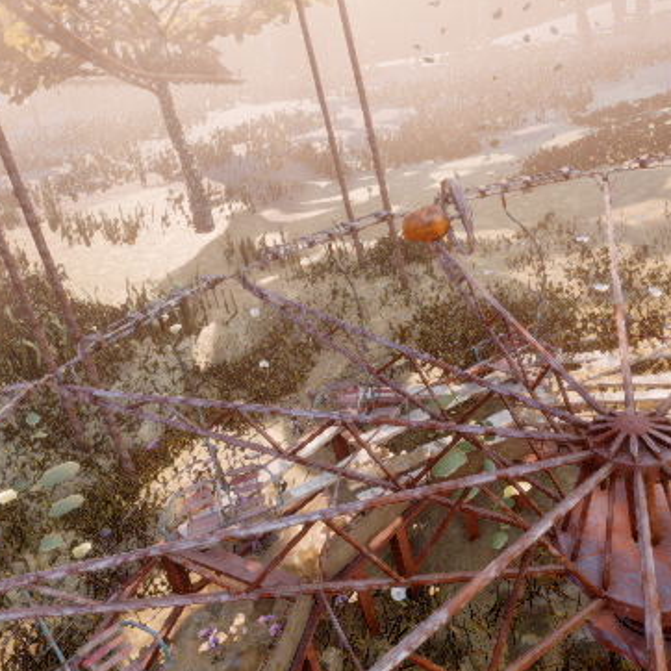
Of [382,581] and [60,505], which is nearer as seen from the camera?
[382,581]

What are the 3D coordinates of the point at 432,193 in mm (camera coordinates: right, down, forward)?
(3842, -5735, 22919)

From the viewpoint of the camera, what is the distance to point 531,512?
827 centimetres

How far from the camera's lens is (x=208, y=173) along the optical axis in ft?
106

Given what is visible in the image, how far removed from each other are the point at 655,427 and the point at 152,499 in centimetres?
891

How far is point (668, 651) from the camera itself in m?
4.15

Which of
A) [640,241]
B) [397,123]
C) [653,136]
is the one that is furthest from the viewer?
[397,123]

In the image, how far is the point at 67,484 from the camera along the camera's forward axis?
40.4 feet

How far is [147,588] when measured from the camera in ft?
30.0

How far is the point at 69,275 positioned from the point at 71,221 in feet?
22.0

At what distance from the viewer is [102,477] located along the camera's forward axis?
12.4 meters

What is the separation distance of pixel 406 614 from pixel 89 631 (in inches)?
176

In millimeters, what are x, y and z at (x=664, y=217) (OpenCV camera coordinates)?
(9012, -3322, 16032)

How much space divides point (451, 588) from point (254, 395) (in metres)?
6.98

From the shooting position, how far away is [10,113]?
56778mm

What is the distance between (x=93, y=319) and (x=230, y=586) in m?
15.6

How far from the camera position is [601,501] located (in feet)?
15.1

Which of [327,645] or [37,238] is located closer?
[327,645]

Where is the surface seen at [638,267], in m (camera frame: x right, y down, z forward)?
(6.96, -1.65, 13.61)

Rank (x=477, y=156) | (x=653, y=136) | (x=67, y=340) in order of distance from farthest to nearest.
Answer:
(x=477, y=156)
(x=653, y=136)
(x=67, y=340)

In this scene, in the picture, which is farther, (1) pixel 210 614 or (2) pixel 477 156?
(2) pixel 477 156

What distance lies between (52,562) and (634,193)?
17607mm

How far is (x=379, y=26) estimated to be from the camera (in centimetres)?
5813
